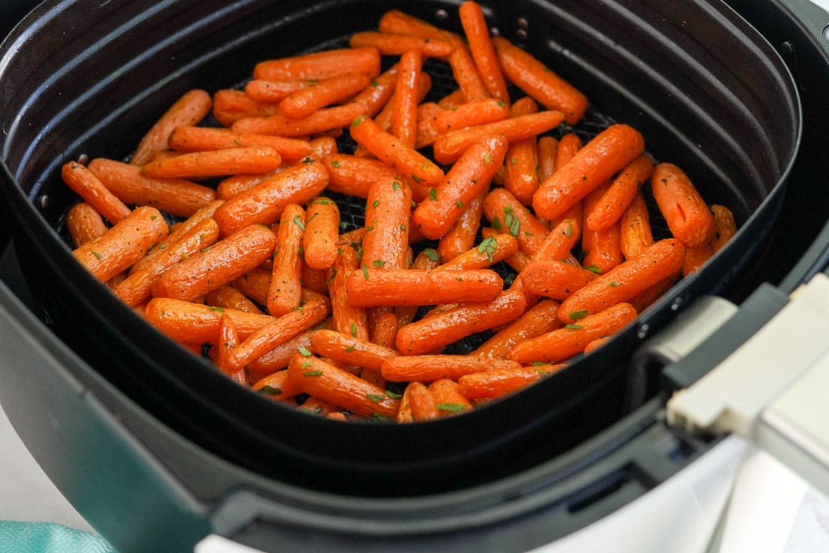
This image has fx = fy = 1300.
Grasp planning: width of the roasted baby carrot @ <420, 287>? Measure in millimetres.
11
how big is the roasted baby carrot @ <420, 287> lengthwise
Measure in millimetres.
51
